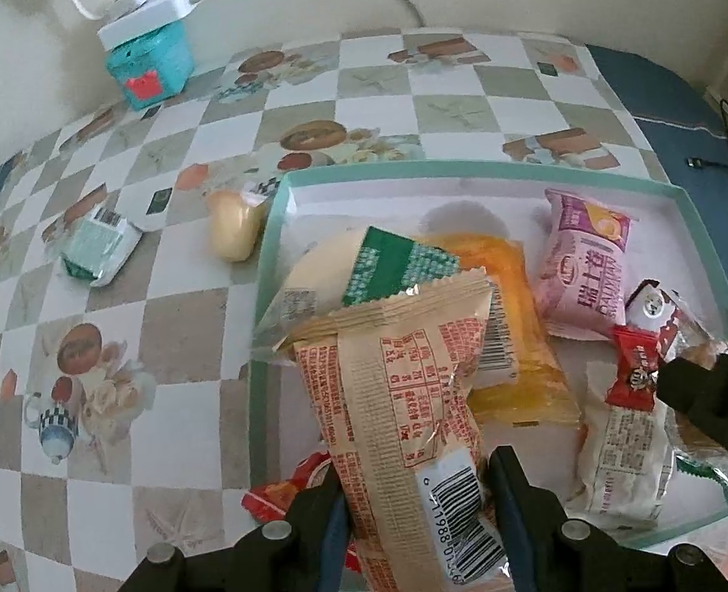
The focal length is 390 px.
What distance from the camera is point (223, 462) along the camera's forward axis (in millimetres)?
192

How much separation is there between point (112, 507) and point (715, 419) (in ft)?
0.940

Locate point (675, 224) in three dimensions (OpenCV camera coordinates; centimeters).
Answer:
(23.5, -6.7, 23.1)

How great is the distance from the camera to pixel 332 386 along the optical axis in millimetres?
99

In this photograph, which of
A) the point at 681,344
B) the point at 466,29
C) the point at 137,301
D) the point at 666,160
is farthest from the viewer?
the point at 466,29

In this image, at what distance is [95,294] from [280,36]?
35.0cm

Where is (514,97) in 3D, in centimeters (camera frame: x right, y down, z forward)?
(13.0, -19.0, 31.4)

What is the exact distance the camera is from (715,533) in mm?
133

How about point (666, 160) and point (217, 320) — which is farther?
point (666, 160)

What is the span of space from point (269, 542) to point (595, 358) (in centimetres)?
18.8

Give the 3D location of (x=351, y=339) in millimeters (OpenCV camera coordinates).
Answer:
(-3, 11, 103)

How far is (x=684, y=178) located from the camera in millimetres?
264

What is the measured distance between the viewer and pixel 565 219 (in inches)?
8.06

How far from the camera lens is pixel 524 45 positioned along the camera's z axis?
1.168ft

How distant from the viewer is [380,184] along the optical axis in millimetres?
250

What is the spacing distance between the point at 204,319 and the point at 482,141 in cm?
23.9

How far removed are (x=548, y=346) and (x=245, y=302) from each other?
0.570 feet

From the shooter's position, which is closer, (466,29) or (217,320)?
(217,320)

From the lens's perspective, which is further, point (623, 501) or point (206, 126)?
point (206, 126)

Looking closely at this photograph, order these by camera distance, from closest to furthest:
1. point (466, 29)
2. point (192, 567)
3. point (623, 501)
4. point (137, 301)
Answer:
point (192, 567) → point (623, 501) → point (137, 301) → point (466, 29)

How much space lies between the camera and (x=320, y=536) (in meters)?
0.072

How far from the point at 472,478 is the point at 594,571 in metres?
0.044

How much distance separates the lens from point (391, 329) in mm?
105
